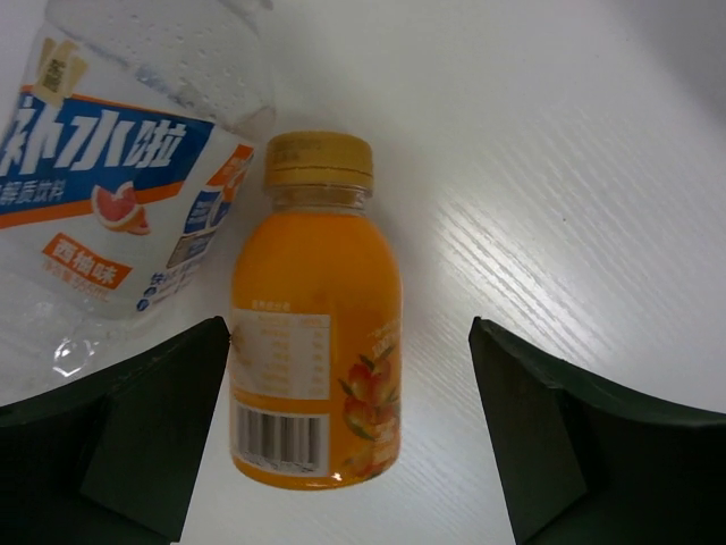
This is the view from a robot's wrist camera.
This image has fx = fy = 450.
**How far laterally do the gripper fingers have to travel to be aligned with the orange bottle at (315, 286)?**
Left: 9 millimeters

